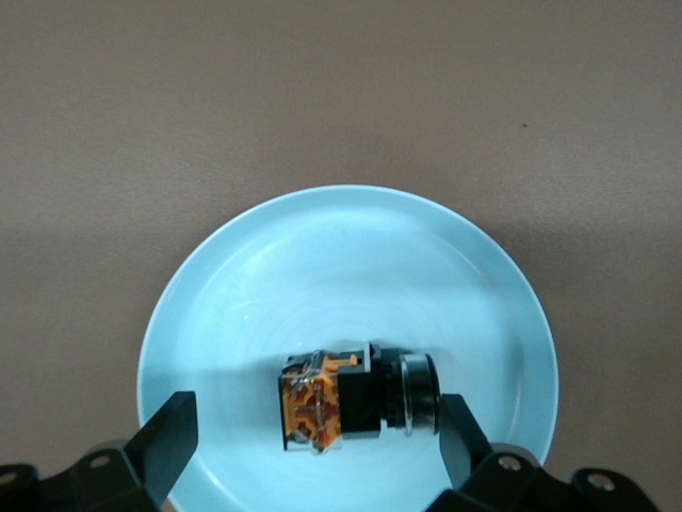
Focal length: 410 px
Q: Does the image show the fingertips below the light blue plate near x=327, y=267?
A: Yes.
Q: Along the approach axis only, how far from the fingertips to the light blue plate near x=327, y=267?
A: Close to 3.1 cm.
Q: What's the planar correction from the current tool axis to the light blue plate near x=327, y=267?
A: It's 0.3 cm to the right and 5.7 cm up in the gripper's frame.
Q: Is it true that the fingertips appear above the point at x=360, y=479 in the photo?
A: Yes.
